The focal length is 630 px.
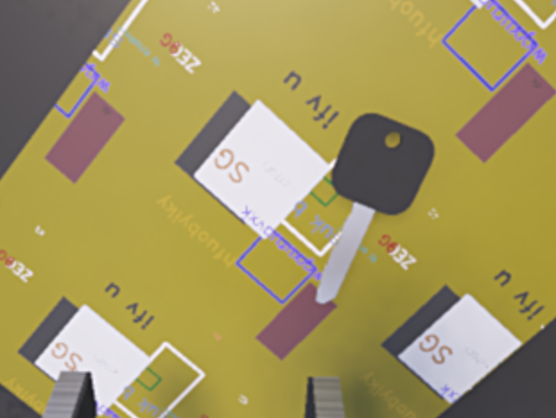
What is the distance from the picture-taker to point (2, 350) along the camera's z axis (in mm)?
185

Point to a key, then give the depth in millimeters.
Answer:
(373, 183), 166 millimeters

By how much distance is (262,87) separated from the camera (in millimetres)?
166

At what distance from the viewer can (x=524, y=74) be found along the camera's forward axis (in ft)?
0.531

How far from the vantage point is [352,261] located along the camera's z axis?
0.174 m

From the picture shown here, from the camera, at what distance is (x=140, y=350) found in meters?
0.182

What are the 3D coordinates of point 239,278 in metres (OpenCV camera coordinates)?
(-0.011, 0.020, 0.176)

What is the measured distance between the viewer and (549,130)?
6.47 inches

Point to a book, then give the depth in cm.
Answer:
[246, 130], 16.8 cm

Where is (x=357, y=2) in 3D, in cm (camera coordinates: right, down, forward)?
(1.9, -4.9, 16.1)

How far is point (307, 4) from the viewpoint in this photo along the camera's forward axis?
0.161 m

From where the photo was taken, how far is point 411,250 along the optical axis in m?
0.172
